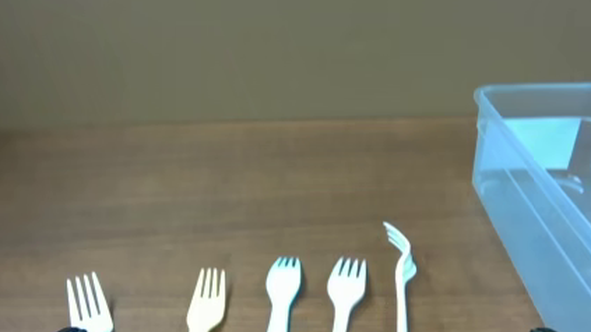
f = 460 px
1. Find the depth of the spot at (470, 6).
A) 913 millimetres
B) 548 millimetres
B)
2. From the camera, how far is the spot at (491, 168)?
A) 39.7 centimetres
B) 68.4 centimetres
A)
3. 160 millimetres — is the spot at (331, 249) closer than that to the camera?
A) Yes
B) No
B)
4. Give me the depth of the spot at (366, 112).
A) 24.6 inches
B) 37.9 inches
A)
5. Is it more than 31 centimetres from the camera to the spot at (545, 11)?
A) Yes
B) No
A)
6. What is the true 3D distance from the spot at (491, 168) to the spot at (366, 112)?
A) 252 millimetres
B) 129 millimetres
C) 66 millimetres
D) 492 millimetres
A)
